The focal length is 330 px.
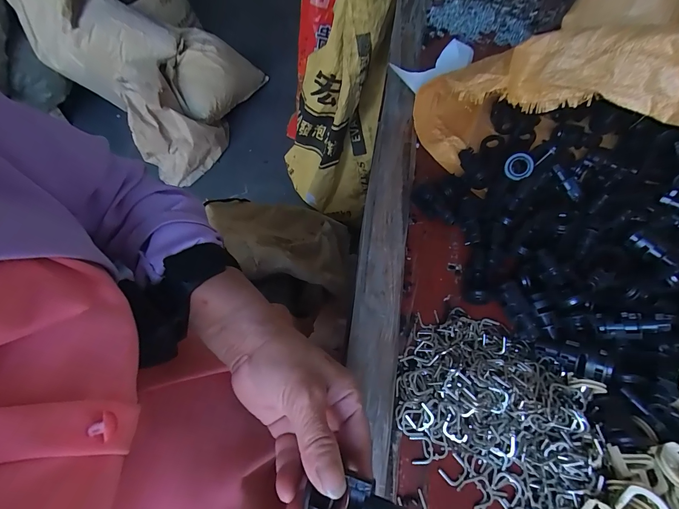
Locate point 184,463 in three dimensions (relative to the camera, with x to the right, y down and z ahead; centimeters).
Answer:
(-10.8, 14.6, 23.1)

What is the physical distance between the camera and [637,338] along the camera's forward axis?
26.6 cm

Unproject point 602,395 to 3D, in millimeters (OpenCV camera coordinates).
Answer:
(205, 111, 250)

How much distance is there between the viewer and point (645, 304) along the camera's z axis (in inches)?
10.68

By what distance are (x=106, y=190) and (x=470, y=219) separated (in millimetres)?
318

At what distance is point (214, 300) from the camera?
8.94 inches

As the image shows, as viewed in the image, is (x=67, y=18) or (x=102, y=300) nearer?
(x=102, y=300)

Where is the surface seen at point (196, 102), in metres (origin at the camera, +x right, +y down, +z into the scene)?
(-0.554, -0.587, 1.301)

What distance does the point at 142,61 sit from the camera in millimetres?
1214

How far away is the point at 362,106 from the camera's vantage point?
3.495ft

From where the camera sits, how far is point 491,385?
254 mm

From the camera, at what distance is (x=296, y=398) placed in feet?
0.599

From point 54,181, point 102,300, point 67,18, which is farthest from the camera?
point 67,18

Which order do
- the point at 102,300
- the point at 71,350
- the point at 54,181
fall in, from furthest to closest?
the point at 54,181 → the point at 102,300 → the point at 71,350

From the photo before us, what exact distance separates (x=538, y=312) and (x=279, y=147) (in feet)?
4.391

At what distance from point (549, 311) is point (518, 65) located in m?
0.249

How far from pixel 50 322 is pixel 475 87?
1.300ft

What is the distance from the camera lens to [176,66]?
1310 millimetres

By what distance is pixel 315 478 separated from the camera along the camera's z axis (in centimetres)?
16.6

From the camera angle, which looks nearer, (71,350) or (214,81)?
(71,350)

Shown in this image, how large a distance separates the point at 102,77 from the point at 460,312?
4.980 feet

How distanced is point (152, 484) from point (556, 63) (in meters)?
0.482

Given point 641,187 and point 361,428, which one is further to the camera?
point 641,187
